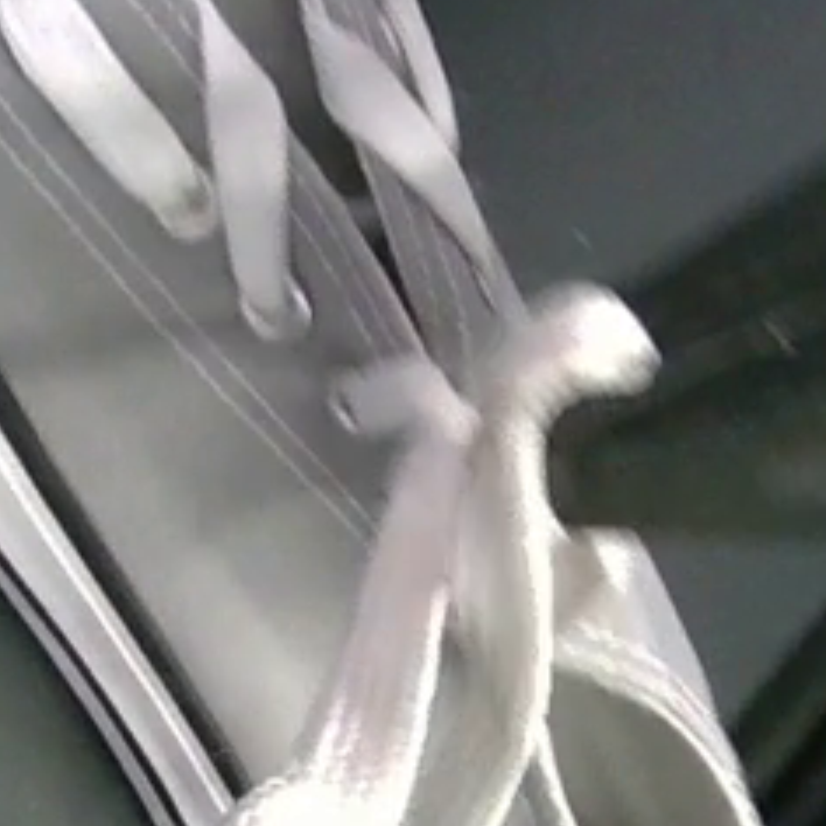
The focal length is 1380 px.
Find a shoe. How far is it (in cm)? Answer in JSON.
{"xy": [82, 106], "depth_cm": 15.9}
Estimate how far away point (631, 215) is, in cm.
28.3
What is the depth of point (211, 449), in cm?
17.1
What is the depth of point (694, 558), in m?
0.284
